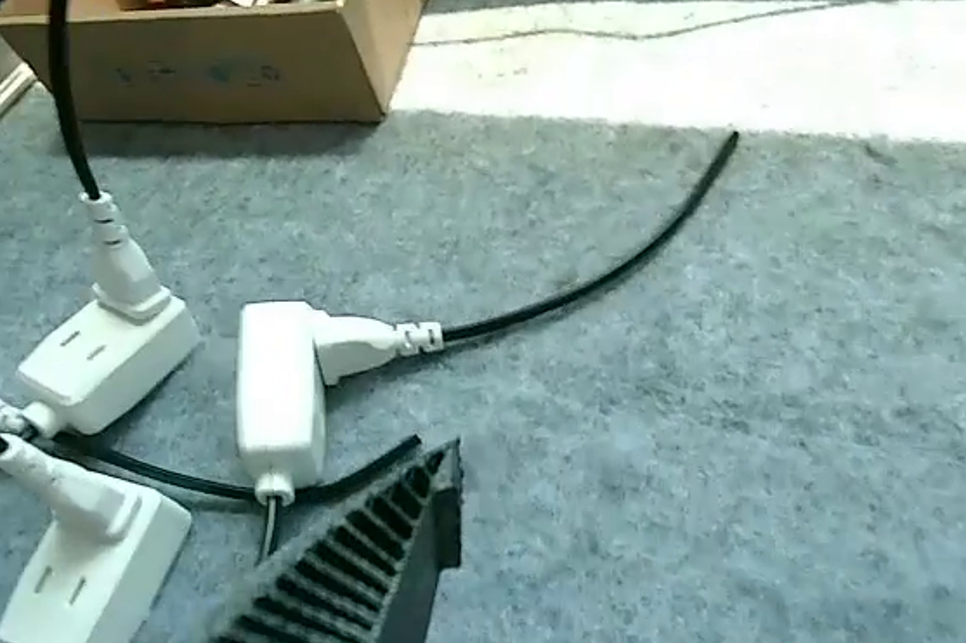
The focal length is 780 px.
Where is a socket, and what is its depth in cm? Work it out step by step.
Location: (101, 361)
Edge pixels: (70, 317), (138, 400)
Span in pixels = √((138 − 70)² + (400 − 317)²) = 107 px
Physical span ≈ 3.3 cm
Depth = focal length × physical span / span in pixels = 780 × 3.3 / 107 = 24.1 cm
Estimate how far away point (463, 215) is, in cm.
27.1
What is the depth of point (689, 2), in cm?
31.2
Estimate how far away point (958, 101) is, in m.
0.259
